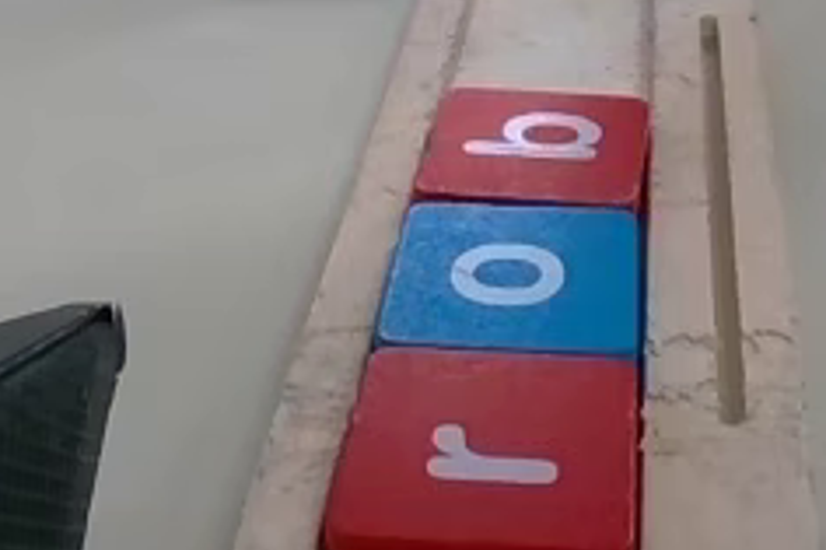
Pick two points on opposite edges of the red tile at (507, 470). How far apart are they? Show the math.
True span ≈ 2.8 cm
Opposite edges: (340, 462), (634, 477)
Span in the image = √((634 - 340)² + (477 - 462)²) = 294 px
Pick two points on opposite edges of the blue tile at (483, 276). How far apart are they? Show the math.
True span ≈ 2.8 cm
Opposite edges: (392, 273), (640, 283)
Span in the image = √((640 - 392)² + (283 - 273)²) = 248 px
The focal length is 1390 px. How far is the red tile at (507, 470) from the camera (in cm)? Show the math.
Depth = focal length · true span / span in the image = 1390 · 2.8 / 294 = 13.2 cm
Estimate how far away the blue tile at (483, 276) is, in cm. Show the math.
Depth = focal length · true span / span in the image = 1390 · 2.8 / 248 = 15.7 cm
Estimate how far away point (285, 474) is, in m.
0.139
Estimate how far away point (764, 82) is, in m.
0.224
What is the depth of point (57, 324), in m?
0.095
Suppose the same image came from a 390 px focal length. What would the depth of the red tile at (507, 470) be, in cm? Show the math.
Depth = focal length · true span / span in the image = 390 · 2.8 / 294 = 3.7 cm
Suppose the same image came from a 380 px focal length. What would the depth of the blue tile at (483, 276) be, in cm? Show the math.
Depth = focal length · true span / span in the image = 380 · 2.8 / 248 = 4.3 cm
